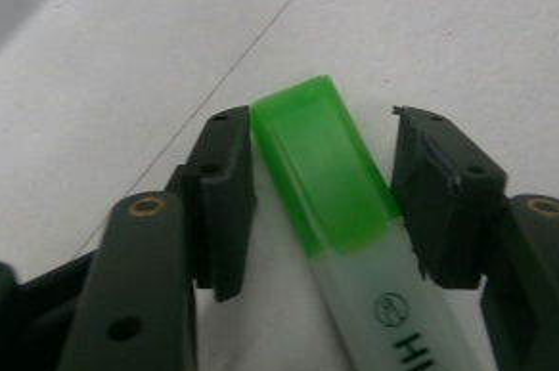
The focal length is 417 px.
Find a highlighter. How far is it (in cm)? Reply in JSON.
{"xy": [328, 182], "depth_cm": 9.3}
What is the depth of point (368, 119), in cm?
11.3
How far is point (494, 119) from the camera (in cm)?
11.4
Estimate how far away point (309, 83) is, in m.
0.101
